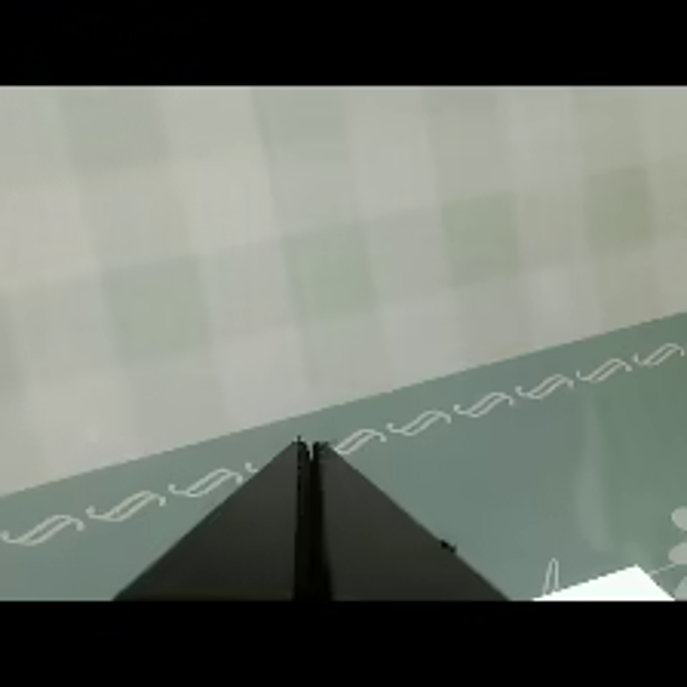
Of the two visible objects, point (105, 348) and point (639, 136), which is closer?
point (105, 348)

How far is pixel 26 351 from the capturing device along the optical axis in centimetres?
30.1

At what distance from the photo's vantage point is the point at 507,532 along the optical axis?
0.373 m

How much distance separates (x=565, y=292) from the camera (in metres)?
0.371

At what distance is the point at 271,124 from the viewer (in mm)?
320

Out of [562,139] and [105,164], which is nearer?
[105,164]

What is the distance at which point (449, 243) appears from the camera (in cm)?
35.0

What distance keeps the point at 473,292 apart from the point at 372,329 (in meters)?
0.055

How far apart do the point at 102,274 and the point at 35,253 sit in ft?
0.090

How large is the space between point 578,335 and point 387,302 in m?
0.106

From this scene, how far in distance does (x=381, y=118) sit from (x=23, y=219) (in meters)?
0.161

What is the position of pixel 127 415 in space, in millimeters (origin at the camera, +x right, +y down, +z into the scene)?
(-82, 26, 315)

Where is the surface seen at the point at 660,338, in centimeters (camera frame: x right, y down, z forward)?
(18.0, -0.9, 39.0)

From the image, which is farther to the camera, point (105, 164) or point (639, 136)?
point (639, 136)

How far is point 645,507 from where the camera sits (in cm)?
39.6

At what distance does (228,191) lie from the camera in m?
0.318

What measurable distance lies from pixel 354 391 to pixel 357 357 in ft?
0.052

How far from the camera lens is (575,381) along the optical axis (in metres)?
0.377

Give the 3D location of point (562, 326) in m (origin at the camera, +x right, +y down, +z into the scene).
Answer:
(0.123, -0.015, 0.372)

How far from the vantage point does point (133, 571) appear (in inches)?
12.62

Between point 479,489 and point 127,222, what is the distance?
0.210m
